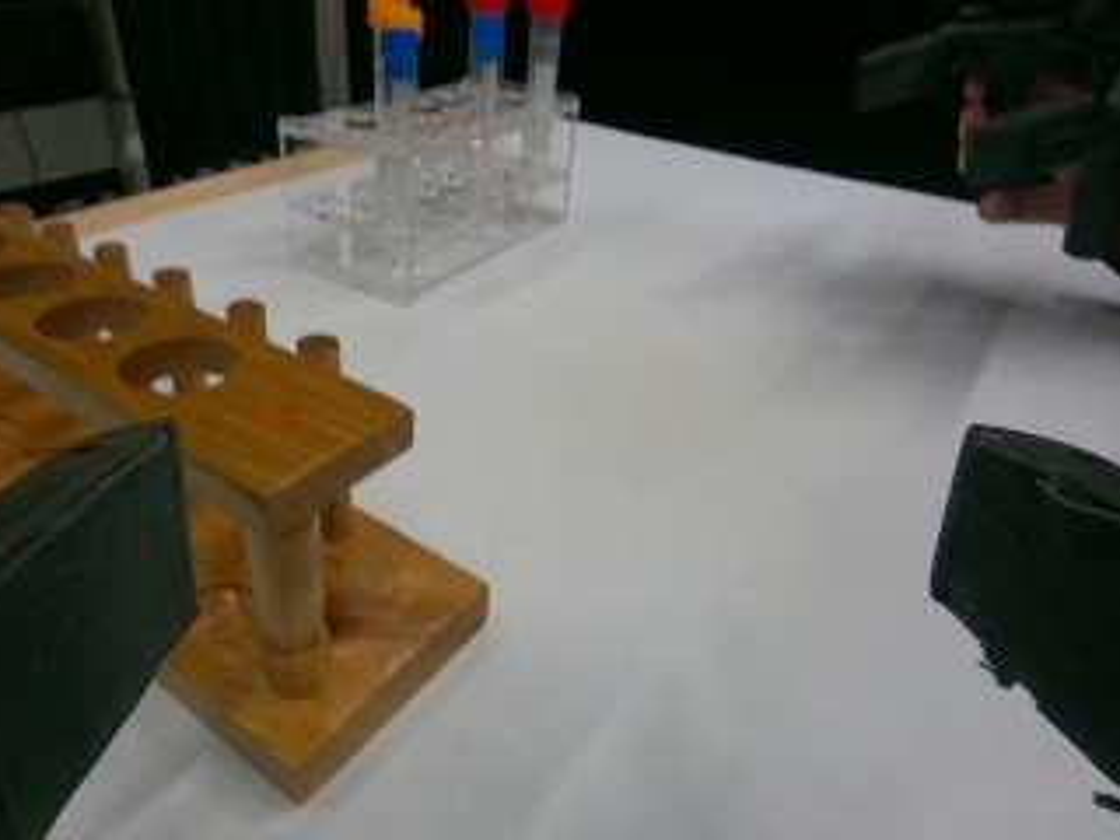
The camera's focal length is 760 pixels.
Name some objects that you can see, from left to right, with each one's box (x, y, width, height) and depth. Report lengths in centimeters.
1. clear plastic tube rack: [280, 56, 298, 248]; 35.6 cm
2. test tube with blue cap: [378, 7, 46, 227]; 35.5 cm
3. test tube with red cap: [525, 0, 45, 161]; 42.6 cm

